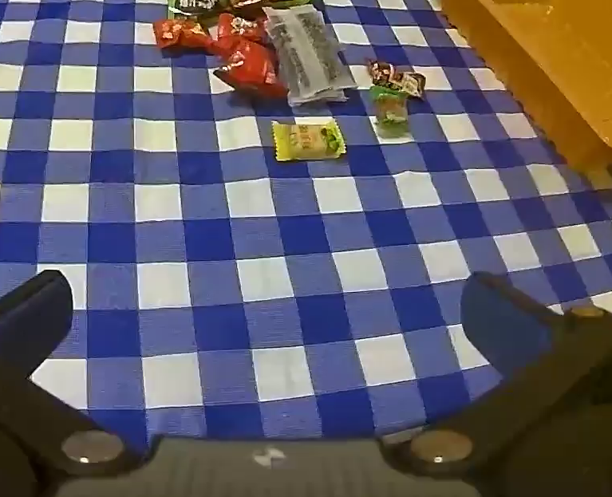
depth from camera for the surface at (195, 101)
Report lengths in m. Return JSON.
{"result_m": 0.394}
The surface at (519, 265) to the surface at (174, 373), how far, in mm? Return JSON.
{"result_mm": 218}
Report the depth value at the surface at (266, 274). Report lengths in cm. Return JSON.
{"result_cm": 32.7}
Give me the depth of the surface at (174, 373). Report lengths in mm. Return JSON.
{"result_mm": 285}
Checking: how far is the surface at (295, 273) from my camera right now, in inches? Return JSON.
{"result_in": 13.0}
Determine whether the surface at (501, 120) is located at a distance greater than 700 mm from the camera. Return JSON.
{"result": false}
